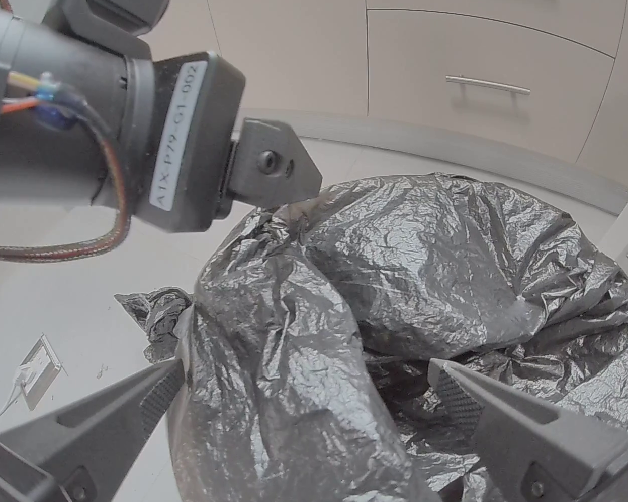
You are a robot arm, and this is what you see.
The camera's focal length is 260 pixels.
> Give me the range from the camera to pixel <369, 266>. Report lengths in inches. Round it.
Pixel <369, 266> sits about 5 inches away.
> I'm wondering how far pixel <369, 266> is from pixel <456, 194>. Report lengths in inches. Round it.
Approximately 3 inches.
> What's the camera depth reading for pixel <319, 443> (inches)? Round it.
Its depth is about 3 inches.
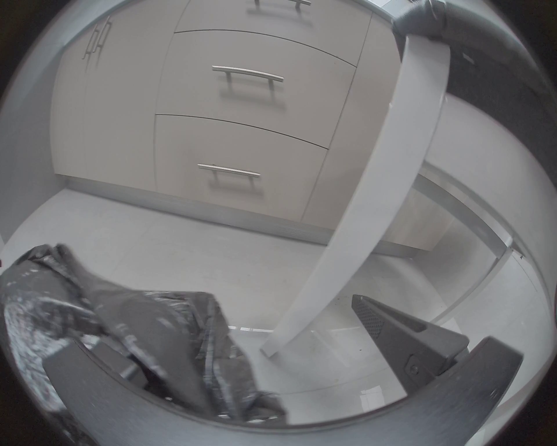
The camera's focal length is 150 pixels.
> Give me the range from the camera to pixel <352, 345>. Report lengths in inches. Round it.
Pixel <352, 345> sits about 11 inches away.
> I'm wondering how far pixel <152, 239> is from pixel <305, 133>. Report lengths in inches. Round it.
Approximately 20 inches.
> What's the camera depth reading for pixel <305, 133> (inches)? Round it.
Its depth is about 13 inches.
